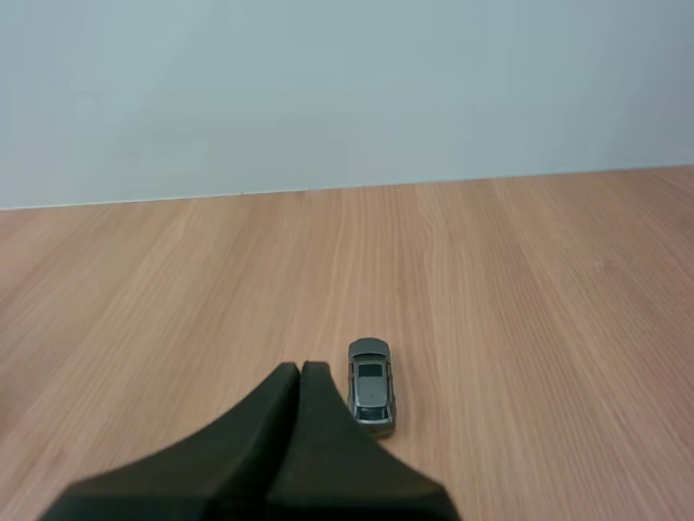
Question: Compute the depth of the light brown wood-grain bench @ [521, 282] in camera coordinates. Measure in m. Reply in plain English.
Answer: From the viewpoint of this photo, the light brown wood-grain bench @ [521, 282] is 0.322 meters away.

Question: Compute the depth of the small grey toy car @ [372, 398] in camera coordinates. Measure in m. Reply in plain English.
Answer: From the viewpoint of this photo, the small grey toy car @ [372, 398] is 0.227 meters away.

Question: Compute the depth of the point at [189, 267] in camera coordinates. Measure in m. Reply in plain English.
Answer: From the viewpoint of this photo, the point at [189, 267] is 0.385 meters away.

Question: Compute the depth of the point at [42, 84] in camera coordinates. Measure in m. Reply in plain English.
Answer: From the viewpoint of this photo, the point at [42, 84] is 0.430 meters away.

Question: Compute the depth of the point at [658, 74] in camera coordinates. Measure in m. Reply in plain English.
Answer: From the viewpoint of this photo, the point at [658, 74] is 0.392 meters away.

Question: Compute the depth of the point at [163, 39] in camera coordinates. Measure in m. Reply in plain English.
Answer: From the viewpoint of this photo, the point at [163, 39] is 0.396 meters away.

